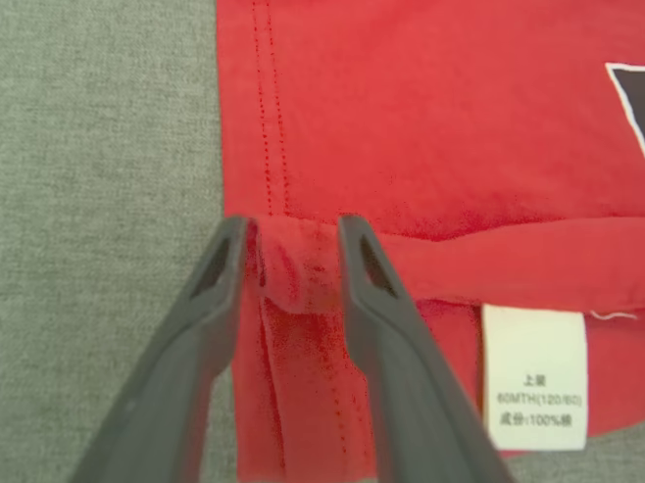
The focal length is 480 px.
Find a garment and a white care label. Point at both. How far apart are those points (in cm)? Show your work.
Garment: pixel (492, 37), depth: about 16.3 cm
White care label: pixel (533, 375), depth: about 10.5 cm
Difference in the image plane: about 9.4 cm
Depth difference = 16.3 - 10.5 = 5.8 cm
Straight-line distance = sqrt(difference in the image plane^2 + depth difference^2) = sqrt(9.4^2 + 5.8^2) = 11.0 cm
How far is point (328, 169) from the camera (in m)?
0.129
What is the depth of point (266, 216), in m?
0.118
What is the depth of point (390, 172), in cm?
13.3
